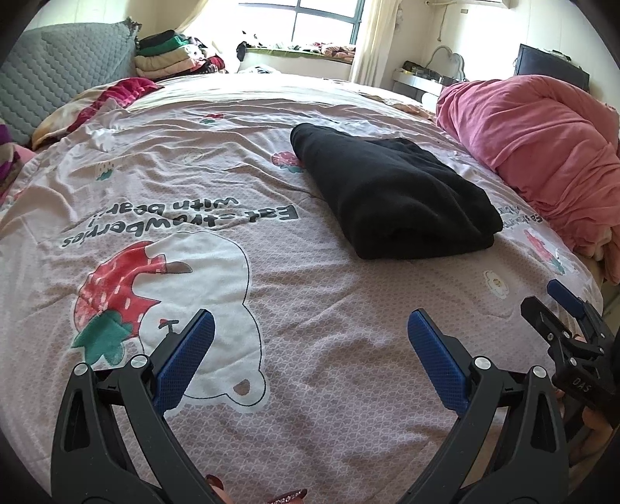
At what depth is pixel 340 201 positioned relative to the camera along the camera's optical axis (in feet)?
0.65

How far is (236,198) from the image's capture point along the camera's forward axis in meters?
0.25

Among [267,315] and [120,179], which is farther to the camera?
[120,179]

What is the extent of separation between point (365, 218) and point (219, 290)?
0.381 feet

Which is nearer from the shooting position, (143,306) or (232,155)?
(143,306)

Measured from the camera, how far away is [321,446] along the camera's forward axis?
0.09 m

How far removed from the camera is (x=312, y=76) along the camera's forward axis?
2.32 metres

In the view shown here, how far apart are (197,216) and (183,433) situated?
0.19 m

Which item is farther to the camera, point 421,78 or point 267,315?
point 421,78

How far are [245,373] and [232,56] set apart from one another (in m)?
2.69

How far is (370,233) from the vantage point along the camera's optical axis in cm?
17.4

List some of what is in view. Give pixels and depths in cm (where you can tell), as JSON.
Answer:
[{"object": "black garment", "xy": [391, 194], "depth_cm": 17.1}, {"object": "bulky pink duvet", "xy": [543, 147]}, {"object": "pink strawberry-print bedsheet", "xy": [271, 310], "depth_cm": 14.9}]

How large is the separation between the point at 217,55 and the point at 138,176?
2142mm

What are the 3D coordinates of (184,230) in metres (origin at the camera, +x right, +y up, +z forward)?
(-0.113, 0.015, 0.195)

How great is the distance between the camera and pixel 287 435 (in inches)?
3.68

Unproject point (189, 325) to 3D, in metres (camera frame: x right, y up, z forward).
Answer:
(-0.053, -0.034, 0.092)

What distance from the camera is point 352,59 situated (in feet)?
7.22

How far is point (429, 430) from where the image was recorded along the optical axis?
97 millimetres
